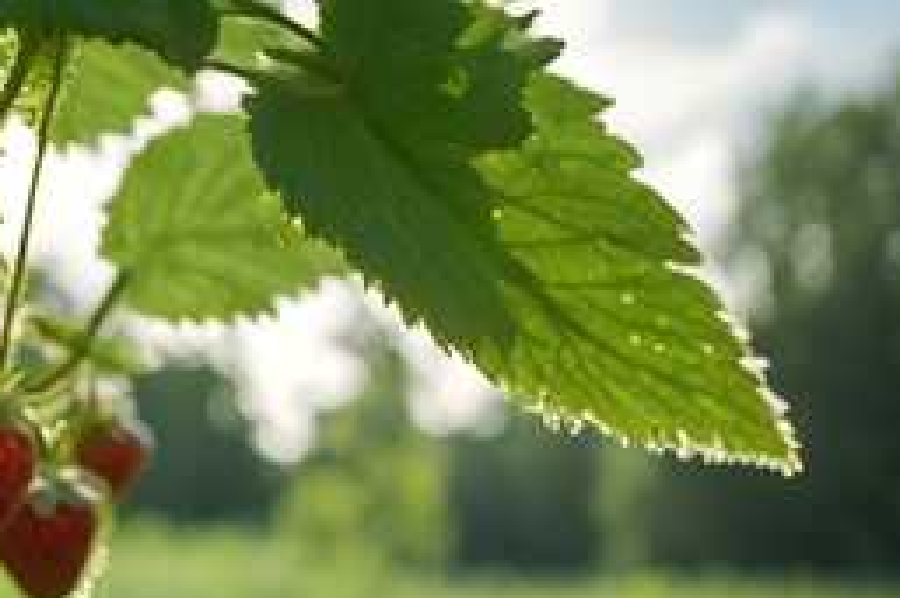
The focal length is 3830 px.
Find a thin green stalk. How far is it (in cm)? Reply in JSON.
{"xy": [33, 208], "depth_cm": 49.8}
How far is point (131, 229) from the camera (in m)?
0.61
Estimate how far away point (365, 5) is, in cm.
46.0
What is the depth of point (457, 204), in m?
0.47
